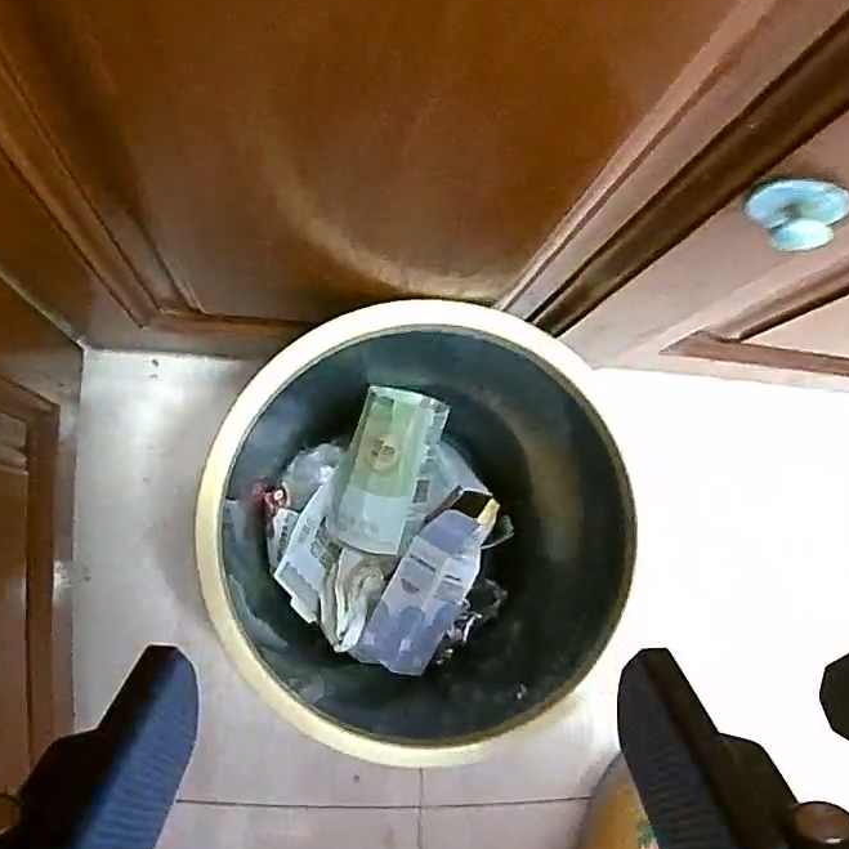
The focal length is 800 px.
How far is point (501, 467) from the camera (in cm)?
56.1
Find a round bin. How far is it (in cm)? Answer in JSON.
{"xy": [211, 537], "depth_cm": 38.4}
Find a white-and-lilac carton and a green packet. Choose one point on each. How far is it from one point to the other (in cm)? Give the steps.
White-and-lilac carton: at (428, 598), depth ≈ 51.1 cm
Green packet: at (389, 463), depth ≈ 50.8 cm
Gap in the image plane ≈ 9.1 cm
Depth gap = 51.1 − 50.8 = 0.3 cm
Total distance = √(gap in the image plane² + depth gap²) = √(9.1² + 0.3²) = 9.1 cm
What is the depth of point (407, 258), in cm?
36.2
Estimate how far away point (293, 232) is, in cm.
33.6
